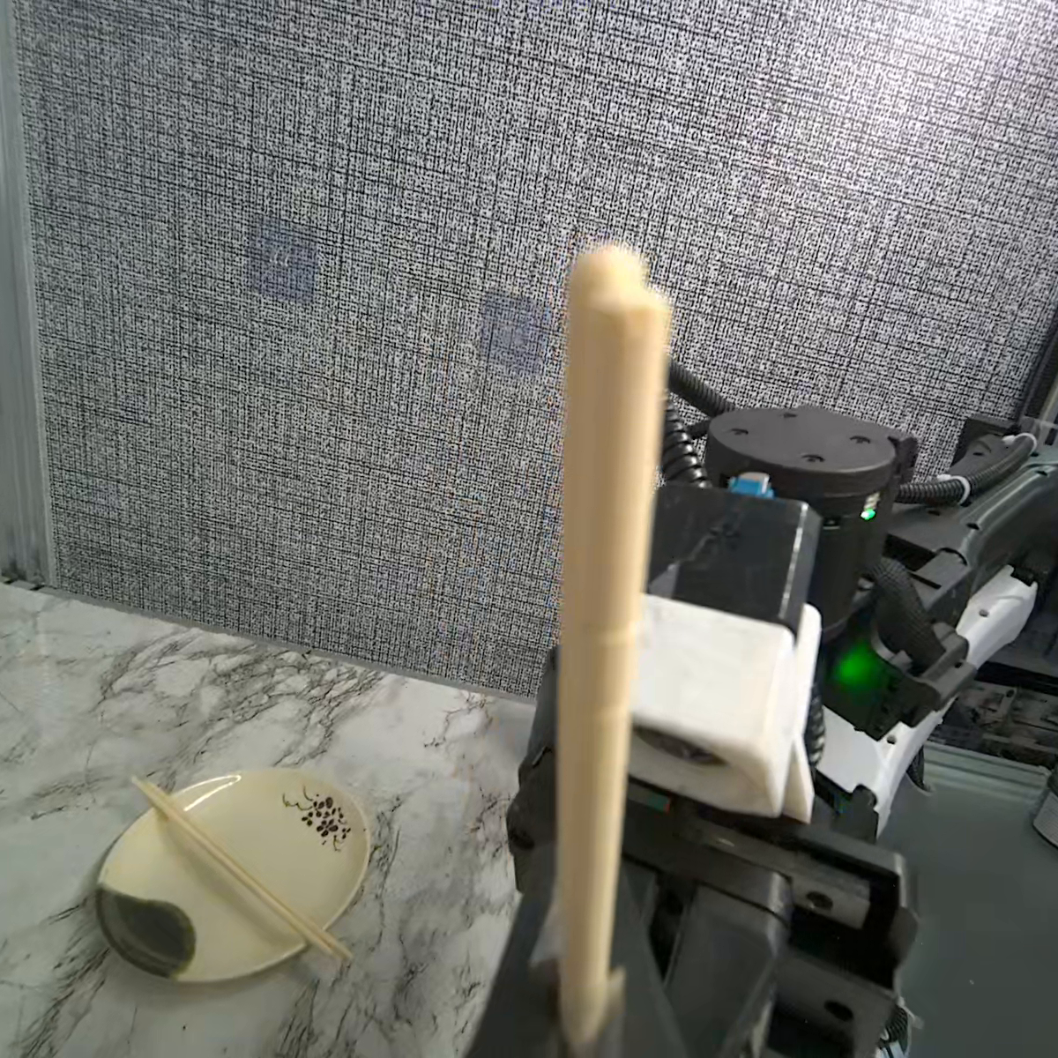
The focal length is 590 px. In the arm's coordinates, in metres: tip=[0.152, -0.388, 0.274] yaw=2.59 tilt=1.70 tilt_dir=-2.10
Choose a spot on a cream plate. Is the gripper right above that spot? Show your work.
Cream plate: pixel (182, 920)
Spot straight below the gripper: below the picture
Error right in the picture ≈ -0.165 m
Error up in the picture ≈ 0.174 m
Picture right, in the arm's axes = (cos(yaw), sin(yaw)) = (cos(2.59), sin(2.59)) = (-0.852, 0.524)
Picture up, in the arm's axes = (-sin(yaw), cos(yaw)) = (-0.524, -0.852)
Move = error right * picture right + error up * picture up = -0.165 * (-0.852, 0.524) + 0.174 * (-0.524, -0.852) = (0.049, -0.235) m
Goal = tip + move = (0.152, -0.388) + (0.049, -0.235) = (0.201, -0.623) m
Length of the move = sqrt(0.049^2 + (-0.235)^2) = 0.240 m
Lined up (within 0.02 m)? 0.240 >= 0.02, so no
